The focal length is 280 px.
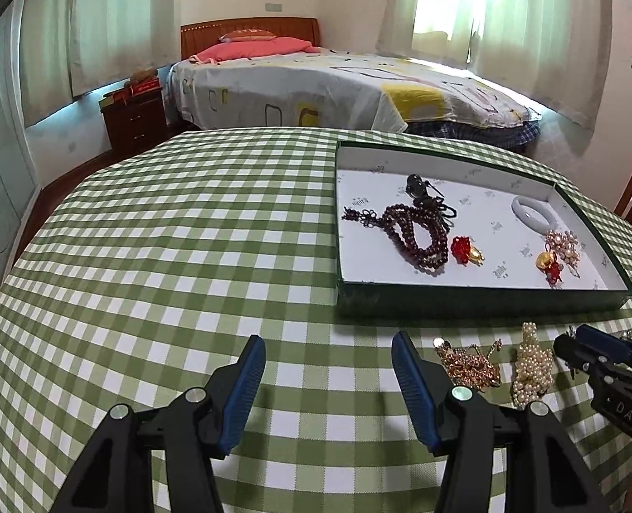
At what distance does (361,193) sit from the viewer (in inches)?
10.92

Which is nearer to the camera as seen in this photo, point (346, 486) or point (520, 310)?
point (346, 486)

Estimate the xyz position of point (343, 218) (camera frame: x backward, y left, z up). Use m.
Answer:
(-0.244, -0.024, 0.034)

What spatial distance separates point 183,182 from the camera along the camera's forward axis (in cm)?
30.3

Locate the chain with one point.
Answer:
[464, 366]

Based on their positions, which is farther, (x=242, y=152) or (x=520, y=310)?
(x=242, y=152)

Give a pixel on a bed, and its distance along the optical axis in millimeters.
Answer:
(326, 89), 581 millimeters

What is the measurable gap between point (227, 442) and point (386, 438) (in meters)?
0.093

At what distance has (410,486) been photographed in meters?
0.097

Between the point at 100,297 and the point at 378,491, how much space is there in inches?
9.43

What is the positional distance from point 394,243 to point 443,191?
0.126 metres

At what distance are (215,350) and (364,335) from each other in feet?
0.303

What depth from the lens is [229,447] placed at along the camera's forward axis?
0.062m

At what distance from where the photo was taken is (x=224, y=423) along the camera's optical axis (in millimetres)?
66

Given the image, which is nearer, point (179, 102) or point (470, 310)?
point (470, 310)

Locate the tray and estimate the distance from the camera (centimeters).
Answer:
(462,299), 15.2 centimeters

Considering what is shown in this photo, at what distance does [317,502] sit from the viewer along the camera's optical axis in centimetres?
9.3

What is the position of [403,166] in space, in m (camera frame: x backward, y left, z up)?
(-0.309, -0.103, 0.108)

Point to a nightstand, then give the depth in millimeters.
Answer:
(133, 118), 1448 millimeters

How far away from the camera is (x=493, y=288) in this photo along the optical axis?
0.471 feet

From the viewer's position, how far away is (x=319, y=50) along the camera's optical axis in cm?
185.3
